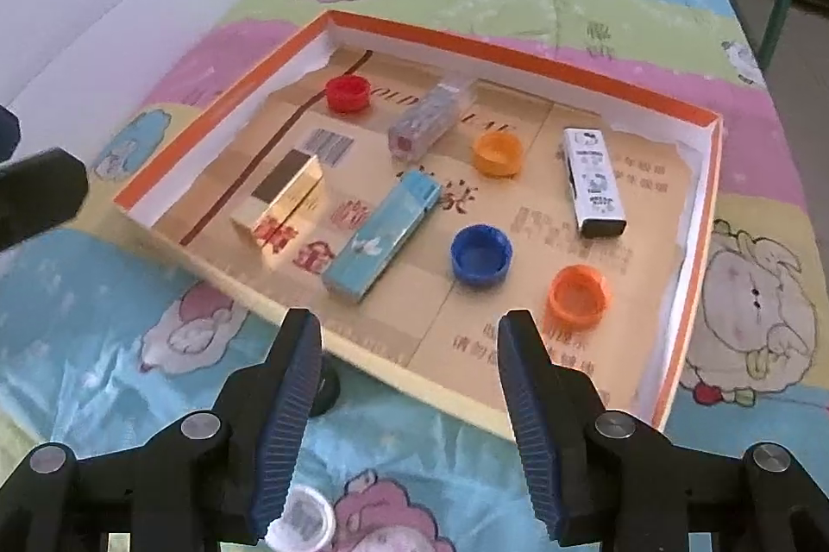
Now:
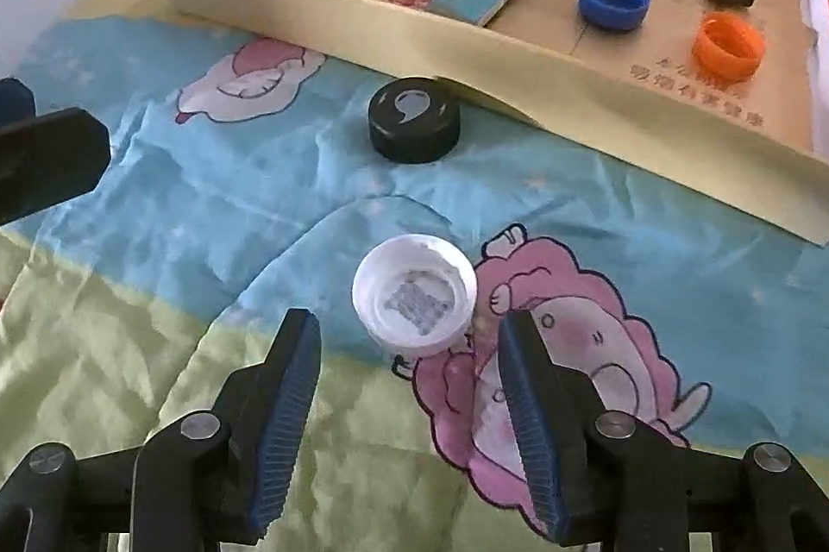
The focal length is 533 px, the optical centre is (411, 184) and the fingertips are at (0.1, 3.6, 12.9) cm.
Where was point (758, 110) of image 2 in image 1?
[593, 359]
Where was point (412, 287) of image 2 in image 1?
[299, 509]
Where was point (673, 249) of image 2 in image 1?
[481, 492]
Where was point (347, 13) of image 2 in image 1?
[254, 293]
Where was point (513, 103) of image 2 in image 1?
[378, 374]
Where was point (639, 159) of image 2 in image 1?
[471, 417]
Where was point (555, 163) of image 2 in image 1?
[405, 421]
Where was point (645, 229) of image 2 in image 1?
[461, 479]
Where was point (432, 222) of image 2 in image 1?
[315, 465]
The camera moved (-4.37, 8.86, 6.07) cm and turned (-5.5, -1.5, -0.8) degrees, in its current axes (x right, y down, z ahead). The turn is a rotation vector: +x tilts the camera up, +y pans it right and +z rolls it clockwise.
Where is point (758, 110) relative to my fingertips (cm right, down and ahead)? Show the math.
Same point in image 1: (593, 359)
Lens distortion: too large to triangulate
Estimated depth ≈ 17.2 cm
Right of the camera ≈ 13.3 cm
Down from the camera ≈ -2.9 cm
From the fingertips = (right, down, depth) - fingertips = (13.3, -2.9, 17.2) - (0.1, 3.6, 12.9) = (13.2, -6.5, 4.3) cm
Between the fingers? no
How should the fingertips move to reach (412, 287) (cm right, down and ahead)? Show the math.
Same point in image 1: (299, 509)
Lens distortion: too large to triangulate
Estimated depth ≈ 13.8 cm
Right of the camera = (x - centre x) · depth / focal length = (412 - 411) · 13.8 / 533 = 0.0 cm
Down from the camera = (y - centre y) · depth / focal length = (287 - 184) · 13.8 / 533 = 2.7 cm
From the fingertips = (right, down, depth) - fingertips = (0.0, 2.7, 13.8) - (0.1, 3.6, 12.9) = (-0.1, -0.9, 0.9) cm
Between the fingers? maybe
